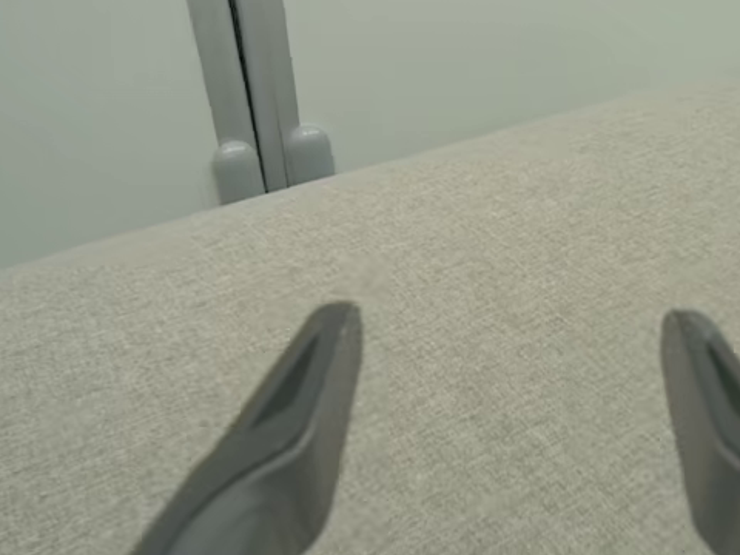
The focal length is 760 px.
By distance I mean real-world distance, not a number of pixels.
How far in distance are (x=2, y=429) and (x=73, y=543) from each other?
52 mm

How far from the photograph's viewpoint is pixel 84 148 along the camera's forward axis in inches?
24.91

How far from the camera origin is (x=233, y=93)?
66.5 centimetres

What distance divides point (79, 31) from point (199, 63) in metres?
0.090

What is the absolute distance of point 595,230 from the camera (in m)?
0.284

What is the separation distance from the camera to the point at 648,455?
7.43 inches

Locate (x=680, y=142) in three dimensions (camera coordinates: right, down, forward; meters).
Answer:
(0.151, -0.067, 0.351)

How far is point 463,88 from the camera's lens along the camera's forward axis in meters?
0.751

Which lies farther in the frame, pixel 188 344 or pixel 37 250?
pixel 37 250

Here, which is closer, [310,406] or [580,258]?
[310,406]

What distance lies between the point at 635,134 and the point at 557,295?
159 millimetres

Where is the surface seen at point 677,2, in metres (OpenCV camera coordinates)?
(0.343, -0.310, 0.804)

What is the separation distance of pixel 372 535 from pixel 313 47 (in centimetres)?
55.8

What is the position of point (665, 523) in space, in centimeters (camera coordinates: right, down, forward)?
(7.1, 6.0, 17.2)

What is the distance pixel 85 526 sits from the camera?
190 millimetres

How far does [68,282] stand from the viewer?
292 mm

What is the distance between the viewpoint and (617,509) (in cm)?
17.7

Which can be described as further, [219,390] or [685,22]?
[685,22]

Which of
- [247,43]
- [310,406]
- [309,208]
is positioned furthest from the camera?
[247,43]

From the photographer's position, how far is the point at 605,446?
7.60 inches

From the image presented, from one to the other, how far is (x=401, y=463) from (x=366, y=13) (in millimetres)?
552

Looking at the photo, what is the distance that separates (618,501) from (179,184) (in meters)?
0.569

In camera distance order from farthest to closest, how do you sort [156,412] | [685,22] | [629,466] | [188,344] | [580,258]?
[685,22]
[580,258]
[188,344]
[156,412]
[629,466]
